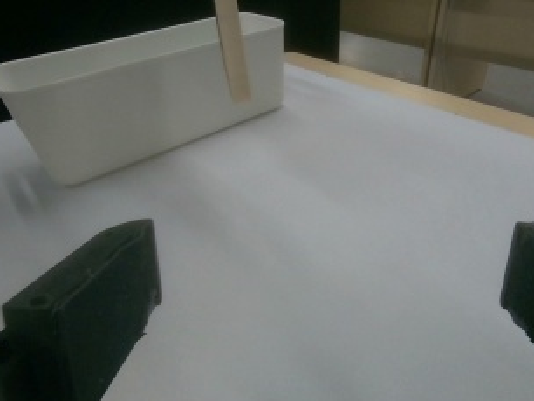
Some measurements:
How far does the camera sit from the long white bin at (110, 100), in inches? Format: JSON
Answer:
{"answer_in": 13.0}
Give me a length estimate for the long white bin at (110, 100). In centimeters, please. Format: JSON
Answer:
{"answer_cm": 25.6}
